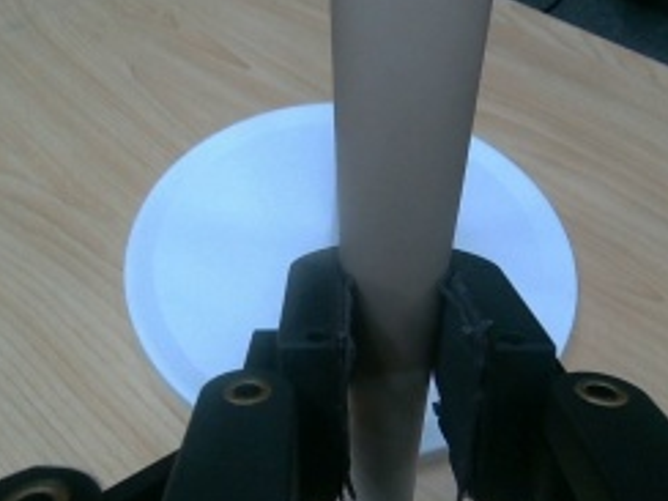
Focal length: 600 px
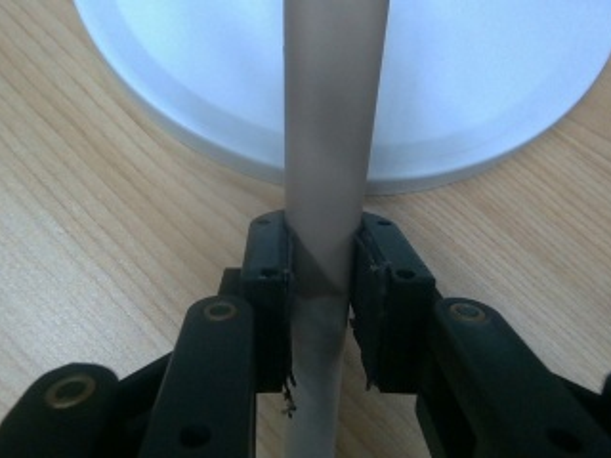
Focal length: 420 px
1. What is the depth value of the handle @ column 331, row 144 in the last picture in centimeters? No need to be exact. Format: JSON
{"answer_cm": 8}
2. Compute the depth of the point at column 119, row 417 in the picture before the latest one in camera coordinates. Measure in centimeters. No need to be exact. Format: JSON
{"answer_cm": 24}
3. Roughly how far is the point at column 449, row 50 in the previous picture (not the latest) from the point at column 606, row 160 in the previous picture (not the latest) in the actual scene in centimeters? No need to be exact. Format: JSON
{"answer_cm": 31}
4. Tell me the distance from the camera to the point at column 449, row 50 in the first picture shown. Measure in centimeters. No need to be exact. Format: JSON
{"answer_cm": 7}
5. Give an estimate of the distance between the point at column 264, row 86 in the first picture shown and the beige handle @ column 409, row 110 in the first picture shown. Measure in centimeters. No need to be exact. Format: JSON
{"answer_cm": 32}
